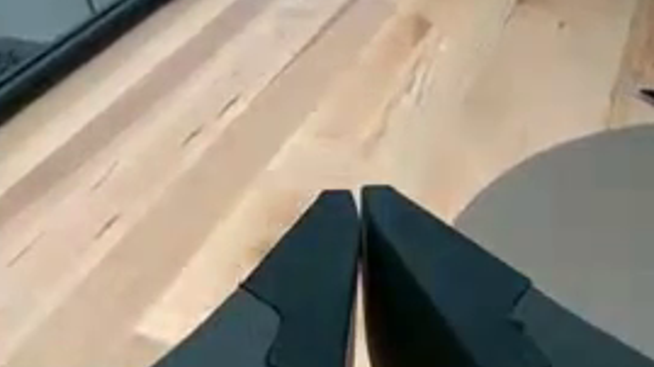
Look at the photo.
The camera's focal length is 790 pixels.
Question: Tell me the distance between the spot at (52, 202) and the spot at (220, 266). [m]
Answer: I'd say 0.116 m.

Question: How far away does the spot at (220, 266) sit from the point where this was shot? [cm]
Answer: 41.8 cm, roughly.

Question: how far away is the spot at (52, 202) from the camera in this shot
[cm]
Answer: Close to 45.8 cm.

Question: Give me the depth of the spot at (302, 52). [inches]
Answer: Estimated at 23.3 in.

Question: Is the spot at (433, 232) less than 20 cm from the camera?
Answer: yep

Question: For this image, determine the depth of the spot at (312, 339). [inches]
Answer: It's about 2.6 in away.

